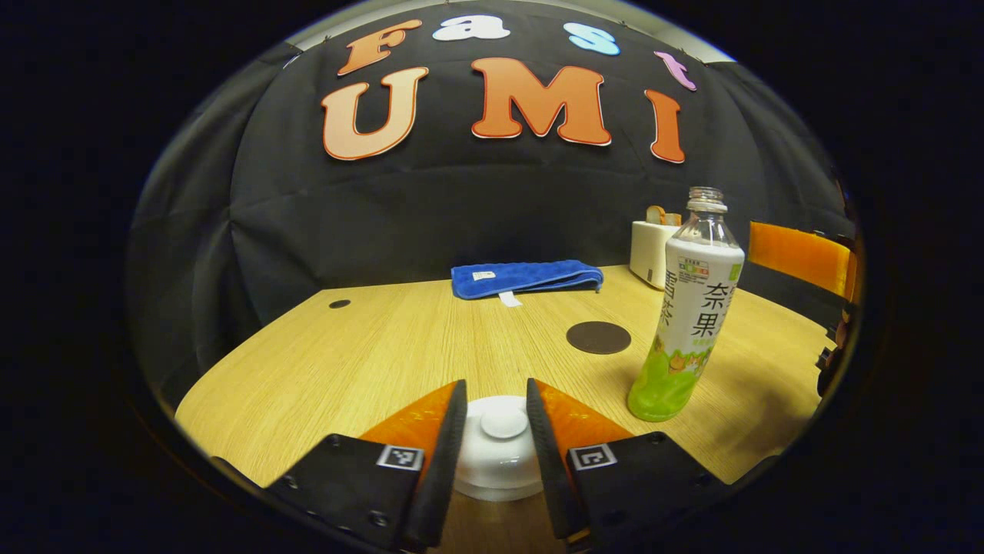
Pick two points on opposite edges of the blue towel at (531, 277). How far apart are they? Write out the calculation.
Real size ≈ 34.3 cm
Edge pixels: (452, 283), (601, 272)
Apparent size = √((601 - 452)² + (283 - 272)²) = 149 px
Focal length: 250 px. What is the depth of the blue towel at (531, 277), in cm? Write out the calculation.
Depth = focal length × real size / apparent size = 250 × 34.3 / 149 = 57.6 cm
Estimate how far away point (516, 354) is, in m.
0.321
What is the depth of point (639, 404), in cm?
16.7
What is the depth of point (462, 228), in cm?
57.8
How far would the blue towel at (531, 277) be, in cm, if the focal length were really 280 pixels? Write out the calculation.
Depth = focal length × real size / apparent size = 280 × 34.3 / 149 = 64.5 cm
